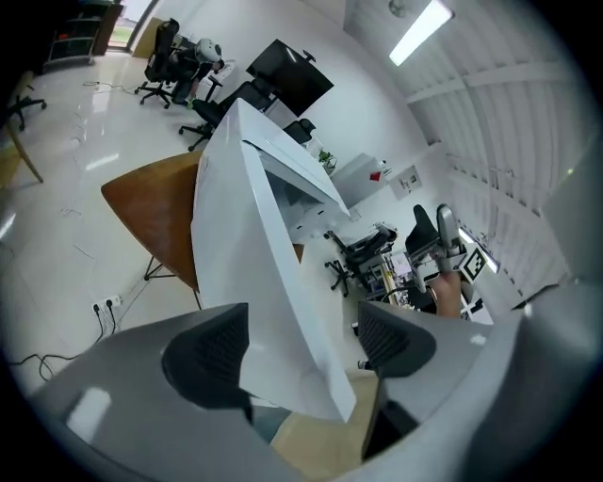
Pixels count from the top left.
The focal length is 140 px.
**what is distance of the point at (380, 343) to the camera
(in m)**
0.057 metres

